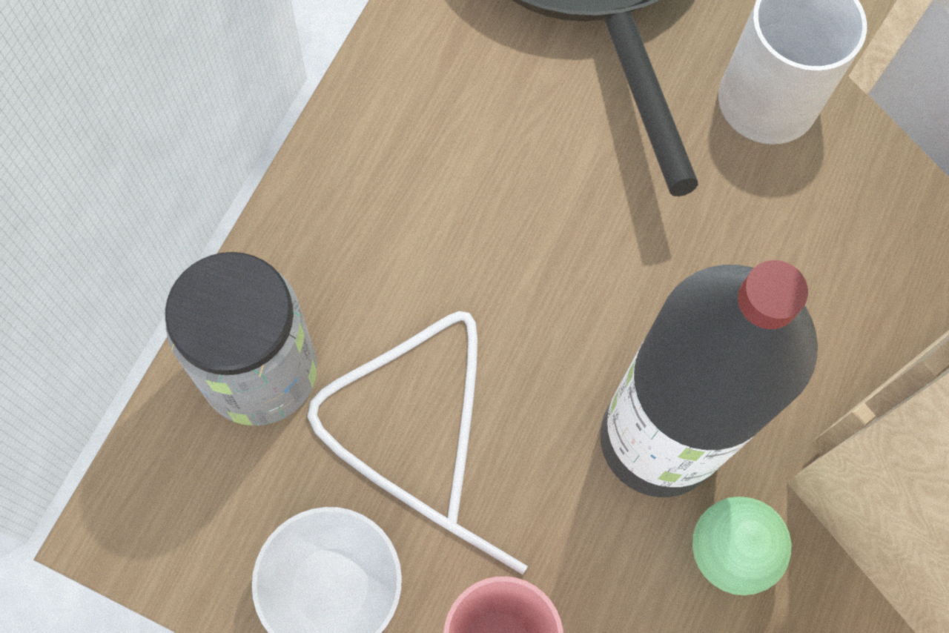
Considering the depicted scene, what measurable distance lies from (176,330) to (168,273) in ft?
3.053

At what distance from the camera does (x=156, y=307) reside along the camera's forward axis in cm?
163.3

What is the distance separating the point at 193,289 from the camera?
0.732 metres

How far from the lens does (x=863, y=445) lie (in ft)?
2.303

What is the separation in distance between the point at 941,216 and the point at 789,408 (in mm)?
207

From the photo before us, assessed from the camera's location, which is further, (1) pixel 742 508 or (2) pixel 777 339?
(1) pixel 742 508

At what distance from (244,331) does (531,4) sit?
1.228 feet

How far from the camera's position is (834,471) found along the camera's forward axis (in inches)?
29.90

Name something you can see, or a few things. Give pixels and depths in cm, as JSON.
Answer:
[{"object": "bottle", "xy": [709, 376], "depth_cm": 60.3}, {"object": "bowl", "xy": [327, 575], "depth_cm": 80.6}]

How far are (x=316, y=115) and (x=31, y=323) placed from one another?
556 millimetres

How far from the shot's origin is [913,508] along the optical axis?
0.697 meters

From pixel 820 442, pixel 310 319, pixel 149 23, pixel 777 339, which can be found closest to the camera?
pixel 777 339

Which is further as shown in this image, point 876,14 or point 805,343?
point 876,14

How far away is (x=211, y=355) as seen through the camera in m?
0.718

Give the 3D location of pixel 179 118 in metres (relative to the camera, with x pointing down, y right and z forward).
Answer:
(-0.246, -0.365, 1.436)

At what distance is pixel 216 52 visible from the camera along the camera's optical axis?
145.5 centimetres

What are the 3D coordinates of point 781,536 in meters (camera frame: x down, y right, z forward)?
(0.146, 0.203, 0.770)

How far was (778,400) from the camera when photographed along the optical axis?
0.612 meters
